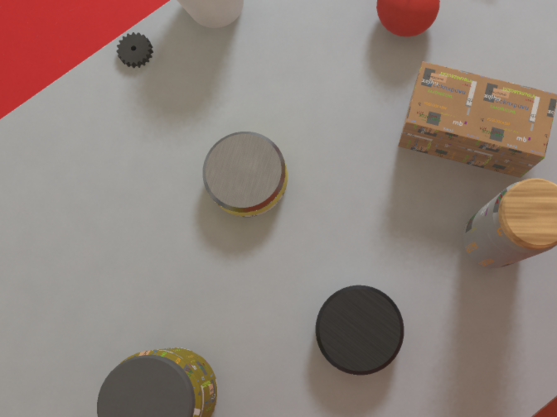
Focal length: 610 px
1. depth of the can at [245, 174]
Use a full sentence.
From where the picture was taken, the can at [245, 174] is about 61.7 cm away.
2. Estimate the camera's range to the gear at [134, 50]. Use a full sentence.
The gear at [134, 50] lies at roughly 69.2 cm from the camera.
3. What depth would a depth sensor at the camera report for the box at [478, 120]? Use a full sentence.
From the viewpoint of this photo, the box at [478, 120] is 56.1 cm away.
